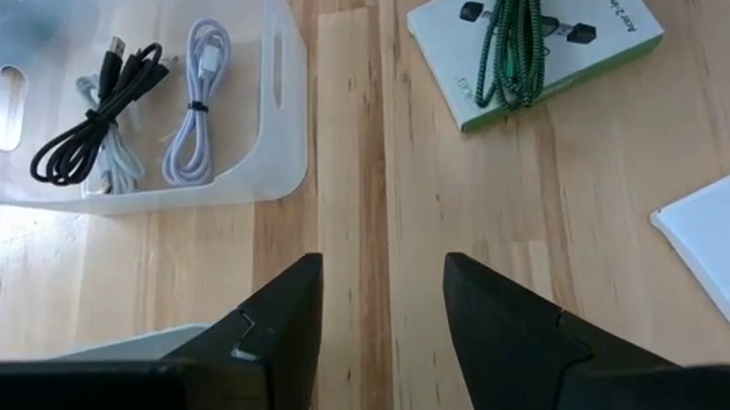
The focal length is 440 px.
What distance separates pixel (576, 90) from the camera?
Approximately 25.9 centimetres.
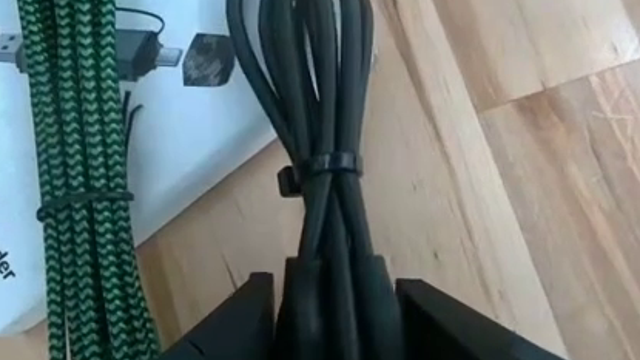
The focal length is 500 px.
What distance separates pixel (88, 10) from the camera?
Approximately 11.2 centimetres.
